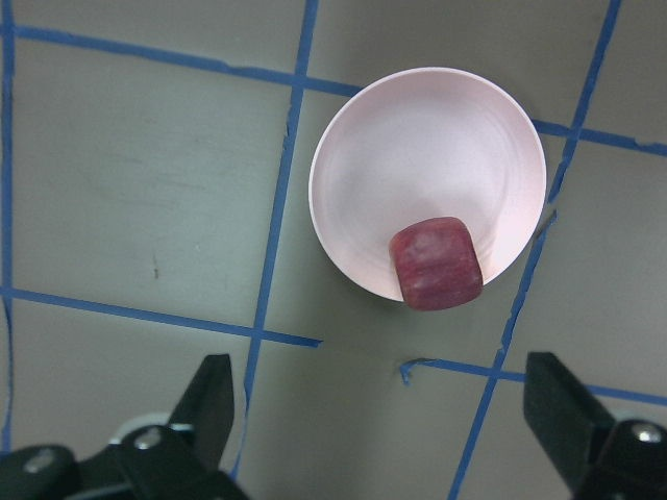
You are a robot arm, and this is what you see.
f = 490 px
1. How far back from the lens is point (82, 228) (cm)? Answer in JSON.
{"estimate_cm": 44.0}
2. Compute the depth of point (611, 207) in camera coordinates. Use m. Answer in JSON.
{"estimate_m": 0.438}
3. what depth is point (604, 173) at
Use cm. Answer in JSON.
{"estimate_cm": 42.8}
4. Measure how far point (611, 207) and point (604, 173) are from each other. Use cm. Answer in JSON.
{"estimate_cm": 3.3}
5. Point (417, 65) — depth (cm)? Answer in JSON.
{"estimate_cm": 40.1}
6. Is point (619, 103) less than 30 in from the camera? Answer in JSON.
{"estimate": true}
